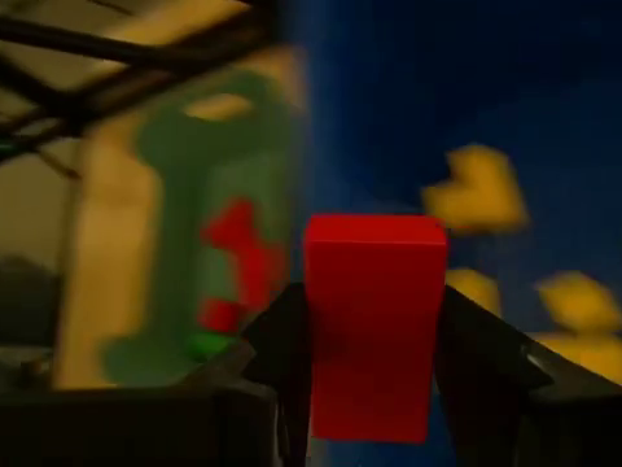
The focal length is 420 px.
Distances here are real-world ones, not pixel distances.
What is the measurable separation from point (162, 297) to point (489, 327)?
434 millimetres

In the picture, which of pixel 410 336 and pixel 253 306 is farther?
pixel 253 306

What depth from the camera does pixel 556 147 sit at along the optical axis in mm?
343

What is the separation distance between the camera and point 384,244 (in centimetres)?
8.7

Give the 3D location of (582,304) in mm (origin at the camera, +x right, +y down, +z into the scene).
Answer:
(190, 49, 282)

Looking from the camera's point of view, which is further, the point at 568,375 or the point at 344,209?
the point at 344,209

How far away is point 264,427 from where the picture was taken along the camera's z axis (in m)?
0.058

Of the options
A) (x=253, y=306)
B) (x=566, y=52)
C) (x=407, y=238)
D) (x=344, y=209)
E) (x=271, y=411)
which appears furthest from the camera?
(x=253, y=306)

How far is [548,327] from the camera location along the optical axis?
0.311 m

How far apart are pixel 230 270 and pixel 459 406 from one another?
402mm

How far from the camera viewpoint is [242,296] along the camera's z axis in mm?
446

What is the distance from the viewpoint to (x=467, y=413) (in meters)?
0.080

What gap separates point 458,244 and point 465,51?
0.157 m

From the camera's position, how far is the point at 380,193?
0.891 feet

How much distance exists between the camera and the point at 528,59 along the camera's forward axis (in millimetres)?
325

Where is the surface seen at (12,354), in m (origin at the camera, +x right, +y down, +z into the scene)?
(-0.387, 0.157, 0.563)

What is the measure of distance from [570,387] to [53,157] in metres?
0.815

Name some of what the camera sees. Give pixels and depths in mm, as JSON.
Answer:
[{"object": "red block", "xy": [375, 310], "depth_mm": 92}]
